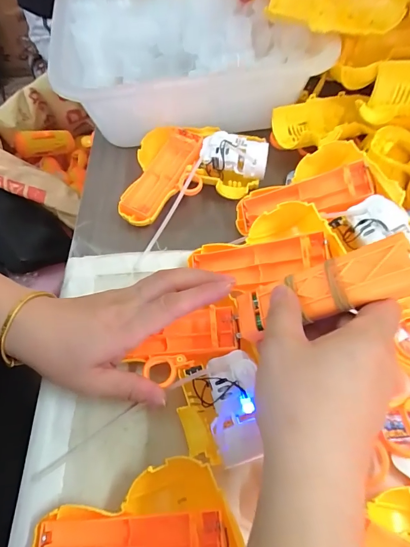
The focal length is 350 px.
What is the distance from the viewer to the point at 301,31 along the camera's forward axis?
0.37 meters

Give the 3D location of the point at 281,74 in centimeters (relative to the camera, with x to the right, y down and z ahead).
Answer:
(7.3, -19.1, 34.8)

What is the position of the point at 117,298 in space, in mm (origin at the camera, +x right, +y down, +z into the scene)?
(-63, 18, 248)

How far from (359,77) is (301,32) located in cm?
7.7

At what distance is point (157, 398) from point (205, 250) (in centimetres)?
12.9

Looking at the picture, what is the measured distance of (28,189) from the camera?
0.68m

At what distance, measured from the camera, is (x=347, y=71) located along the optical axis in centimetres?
38.1

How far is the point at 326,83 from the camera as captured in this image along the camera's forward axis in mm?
454

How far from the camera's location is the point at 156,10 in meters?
0.46

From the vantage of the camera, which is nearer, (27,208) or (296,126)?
(296,126)

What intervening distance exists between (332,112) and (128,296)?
33.1 centimetres

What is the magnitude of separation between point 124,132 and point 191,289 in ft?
0.84

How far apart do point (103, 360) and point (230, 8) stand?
422 millimetres

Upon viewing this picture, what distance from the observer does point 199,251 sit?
0.30 m

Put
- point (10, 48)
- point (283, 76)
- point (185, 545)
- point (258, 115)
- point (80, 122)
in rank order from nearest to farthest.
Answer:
point (185, 545), point (283, 76), point (258, 115), point (80, 122), point (10, 48)

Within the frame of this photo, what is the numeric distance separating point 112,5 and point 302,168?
13.23 inches

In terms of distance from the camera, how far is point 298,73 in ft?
1.15

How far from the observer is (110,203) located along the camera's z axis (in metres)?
0.38

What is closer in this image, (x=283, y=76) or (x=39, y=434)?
(x=39, y=434)

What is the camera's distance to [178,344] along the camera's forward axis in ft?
0.89

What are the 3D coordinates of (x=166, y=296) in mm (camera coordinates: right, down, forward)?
(-26, 16, 235)

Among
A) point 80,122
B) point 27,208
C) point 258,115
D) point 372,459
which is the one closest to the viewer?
point 372,459

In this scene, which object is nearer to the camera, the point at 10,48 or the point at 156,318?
the point at 156,318
